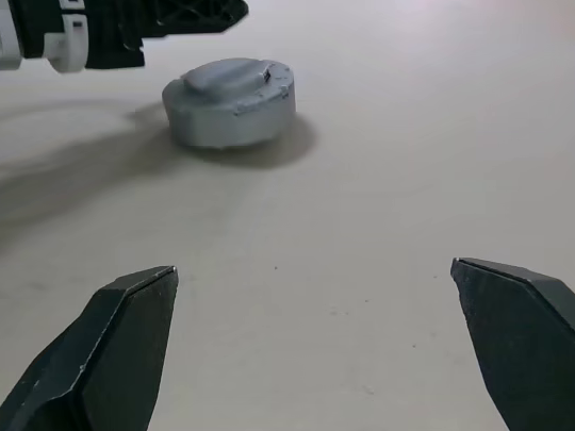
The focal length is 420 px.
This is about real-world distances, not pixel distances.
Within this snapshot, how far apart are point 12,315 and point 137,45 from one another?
0.541 feet

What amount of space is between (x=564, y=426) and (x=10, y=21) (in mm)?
261

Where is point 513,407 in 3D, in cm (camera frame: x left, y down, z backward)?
(-4.3, 3.6, -7.9)

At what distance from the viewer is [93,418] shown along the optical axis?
0.058 m

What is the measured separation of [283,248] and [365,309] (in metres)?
0.053

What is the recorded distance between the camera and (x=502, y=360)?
0.084 m

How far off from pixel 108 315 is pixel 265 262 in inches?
5.72

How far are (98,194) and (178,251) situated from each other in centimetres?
7.6

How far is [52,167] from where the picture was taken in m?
0.271

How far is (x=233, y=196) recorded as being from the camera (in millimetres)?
252

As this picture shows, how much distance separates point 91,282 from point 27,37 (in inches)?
5.17

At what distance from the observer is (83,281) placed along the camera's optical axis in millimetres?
202

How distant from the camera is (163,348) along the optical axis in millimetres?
89

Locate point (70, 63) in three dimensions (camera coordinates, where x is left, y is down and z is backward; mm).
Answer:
(122, -86, -232)

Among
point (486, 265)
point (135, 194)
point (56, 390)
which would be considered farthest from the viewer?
point (135, 194)

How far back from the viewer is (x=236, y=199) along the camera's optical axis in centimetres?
25.0

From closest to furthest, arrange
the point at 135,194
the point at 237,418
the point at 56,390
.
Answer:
1. the point at 56,390
2. the point at 237,418
3. the point at 135,194

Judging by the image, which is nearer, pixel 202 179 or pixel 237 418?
pixel 237 418

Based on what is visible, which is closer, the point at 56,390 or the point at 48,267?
the point at 56,390

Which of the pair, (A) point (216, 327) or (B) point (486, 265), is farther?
(A) point (216, 327)

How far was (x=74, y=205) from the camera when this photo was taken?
0.244 m

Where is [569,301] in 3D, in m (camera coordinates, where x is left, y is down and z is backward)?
(-0.048, 0.015, -0.074)

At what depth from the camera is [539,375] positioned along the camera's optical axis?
0.073 meters
